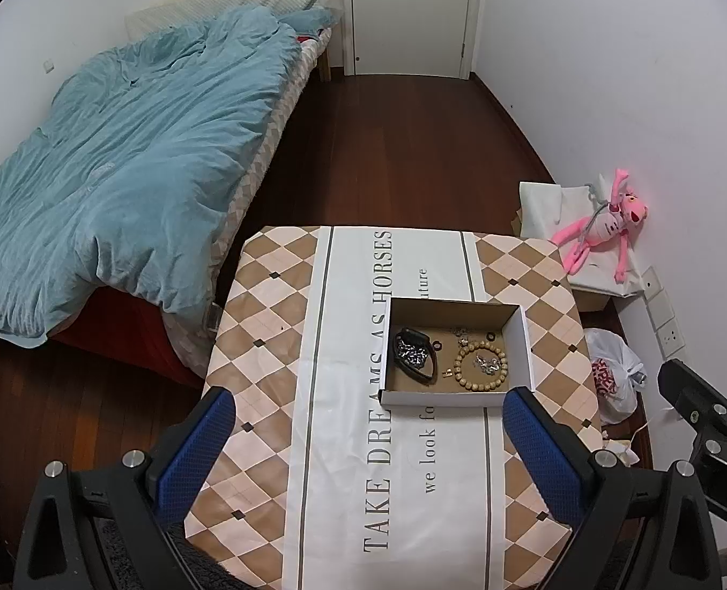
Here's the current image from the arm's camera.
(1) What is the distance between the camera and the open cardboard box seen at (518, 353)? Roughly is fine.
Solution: 39 centimetres
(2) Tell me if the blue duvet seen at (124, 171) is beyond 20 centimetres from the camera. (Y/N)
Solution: Y
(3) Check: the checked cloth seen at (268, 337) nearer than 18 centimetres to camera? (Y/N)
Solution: N
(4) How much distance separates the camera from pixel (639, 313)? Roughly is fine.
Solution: 74 centimetres
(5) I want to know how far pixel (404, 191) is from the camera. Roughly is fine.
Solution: 128 centimetres
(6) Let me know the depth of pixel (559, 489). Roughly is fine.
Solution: 7 centimetres
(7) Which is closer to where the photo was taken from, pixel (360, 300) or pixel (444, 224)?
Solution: pixel (360, 300)
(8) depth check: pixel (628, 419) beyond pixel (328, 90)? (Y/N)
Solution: N
